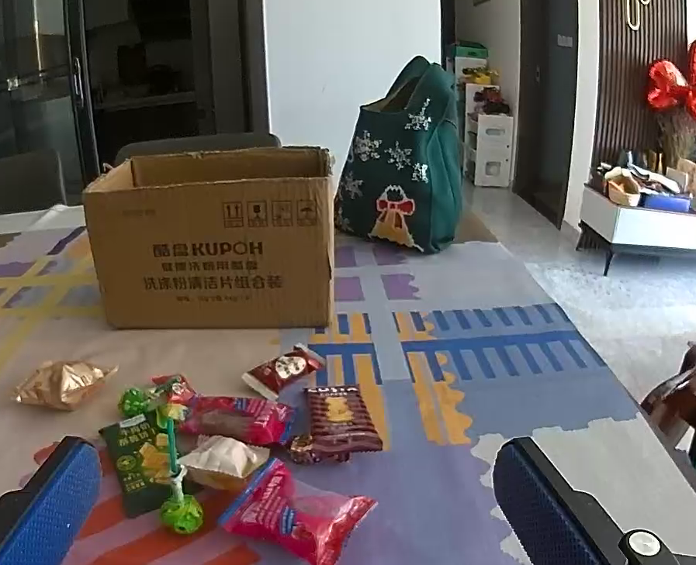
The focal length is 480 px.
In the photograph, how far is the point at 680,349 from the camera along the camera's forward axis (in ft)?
5.462

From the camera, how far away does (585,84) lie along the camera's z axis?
92.88 inches

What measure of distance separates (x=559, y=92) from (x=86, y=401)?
11.641 feet

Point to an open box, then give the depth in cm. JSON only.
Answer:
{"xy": [214, 245], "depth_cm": 41.3}

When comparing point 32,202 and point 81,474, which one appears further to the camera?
point 32,202

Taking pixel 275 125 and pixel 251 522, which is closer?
pixel 251 522

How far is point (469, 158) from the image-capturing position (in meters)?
3.741

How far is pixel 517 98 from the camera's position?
11.109ft

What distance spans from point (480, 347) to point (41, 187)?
105.4 cm

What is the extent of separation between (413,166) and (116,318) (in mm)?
392

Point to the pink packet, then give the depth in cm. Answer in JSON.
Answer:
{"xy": [296, 516], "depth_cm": 23.6}

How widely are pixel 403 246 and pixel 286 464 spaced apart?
1.323 feet

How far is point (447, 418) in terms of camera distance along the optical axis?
1.152ft

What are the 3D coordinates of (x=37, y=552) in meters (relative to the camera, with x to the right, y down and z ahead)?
(-0.056, 0.050, 0.064)

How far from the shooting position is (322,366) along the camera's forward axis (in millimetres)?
407

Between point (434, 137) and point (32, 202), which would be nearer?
point (434, 137)

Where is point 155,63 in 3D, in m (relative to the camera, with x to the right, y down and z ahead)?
(-1.500, -1.786, 3.329)

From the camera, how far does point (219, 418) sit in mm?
318

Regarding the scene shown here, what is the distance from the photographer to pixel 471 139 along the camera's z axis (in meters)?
3.706
